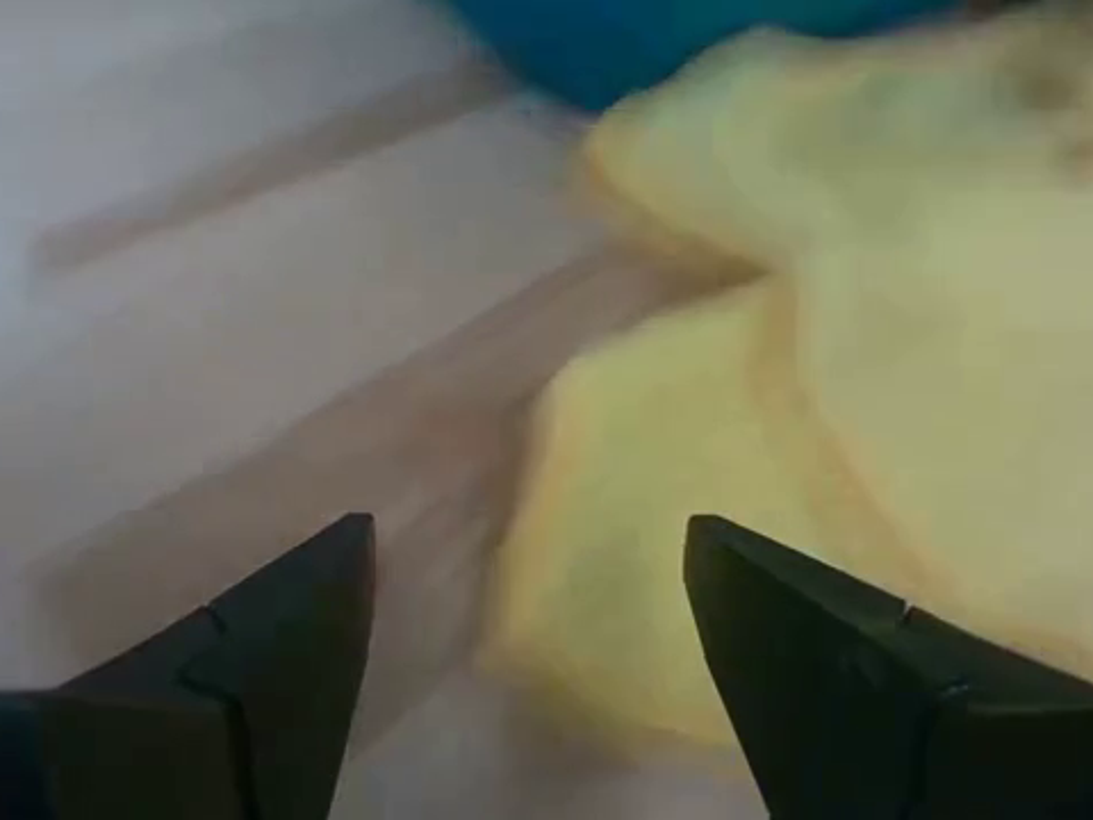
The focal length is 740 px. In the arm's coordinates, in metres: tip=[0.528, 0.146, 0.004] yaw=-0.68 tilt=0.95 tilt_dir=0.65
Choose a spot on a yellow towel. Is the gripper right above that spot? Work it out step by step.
Yellow towel: pixel (909, 406)
Going straight down, the gripper lands at: (518, 555)
Error right in the picture ≈ 0.081 m
Error up in the picture ≈ 0.038 m
Picture right, in the arm's axes = (cos(yaw), sin(yaw)) = (cos(-0.68), sin(-0.68)) = (0.778, -0.629)
Picture up, in the arm's axes = (-sin(yaw), cos(yaw)) = (0.629, 0.778)
Move = error right · picture right + error up · picture up = 0.081 · (0.778, -0.629) + 0.038 · (0.629, 0.778) = (0.087, -0.021) m
Target = tip + move = (0.528, 0.146) + (0.087, -0.021) = (0.615, 0.125) m
Distance to move = √(0.087² + (-0.021)²) = 0.089 m
Lined up (within 0.02 m)? 0.089 ≥ 0.02, so no
